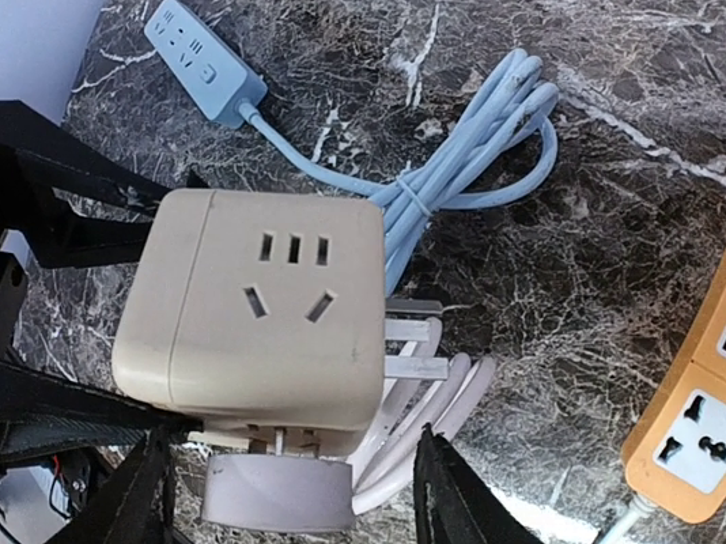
gripper has to go left to reach the cream cube socket at pixel column 253, row 324?
Yes.
Which direction, left or right, aligns the end effector with the plug at pixel column 216, row 79?
Left.
Estimate the camera's range to the cream cube socket at pixel column 253, row 324. Roughly is fine.
Roughly 92 millimetres.
